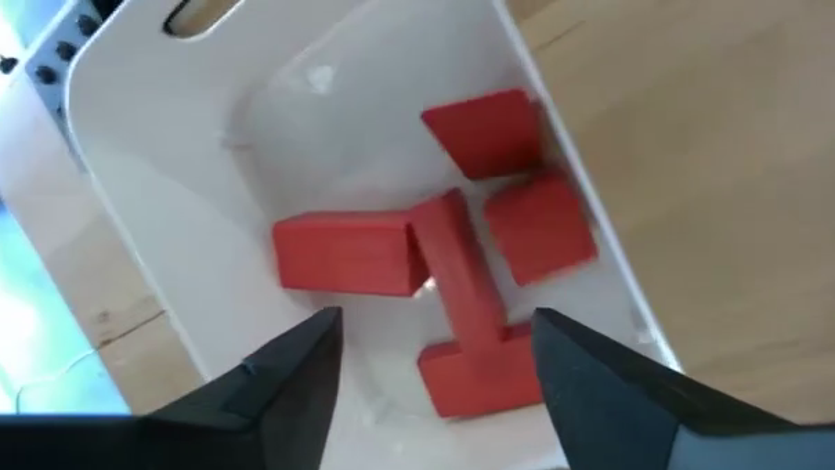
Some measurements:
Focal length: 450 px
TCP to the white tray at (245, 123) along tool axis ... 12.6 centimetres
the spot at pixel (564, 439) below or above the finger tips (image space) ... Below
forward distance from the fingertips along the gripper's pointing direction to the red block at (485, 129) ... 4.7 centimetres
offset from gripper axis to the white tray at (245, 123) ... Left: 8.7 centimetres / up: 4.1 centimetres
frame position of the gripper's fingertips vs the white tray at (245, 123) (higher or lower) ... Lower
